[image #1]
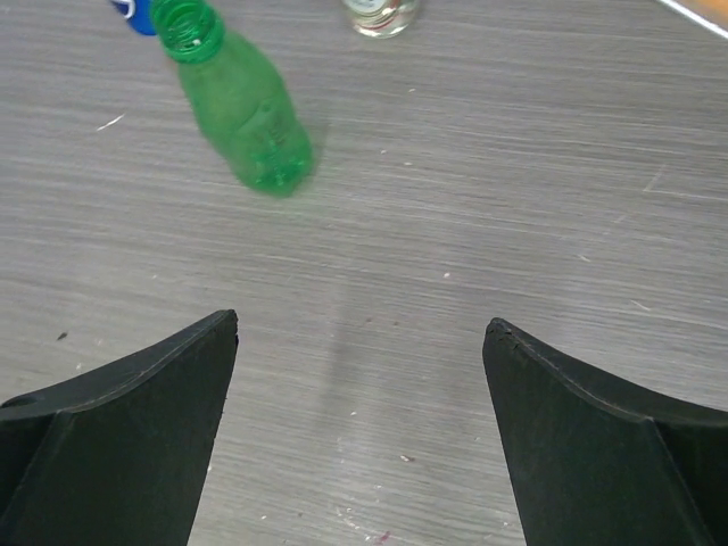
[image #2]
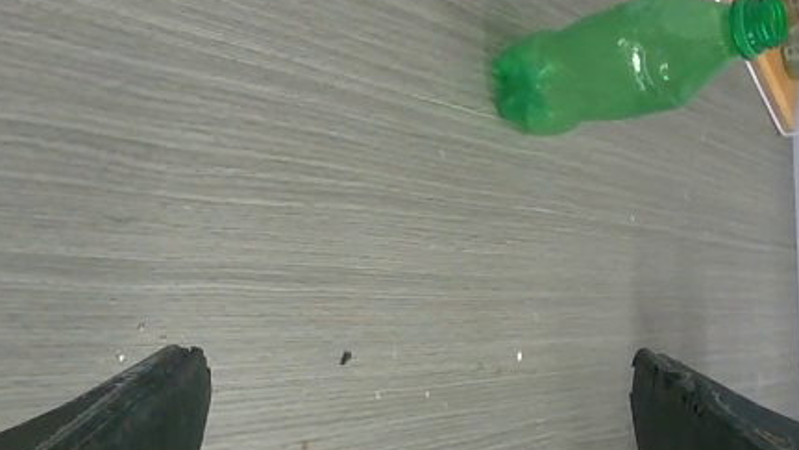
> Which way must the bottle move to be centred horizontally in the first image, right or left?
right
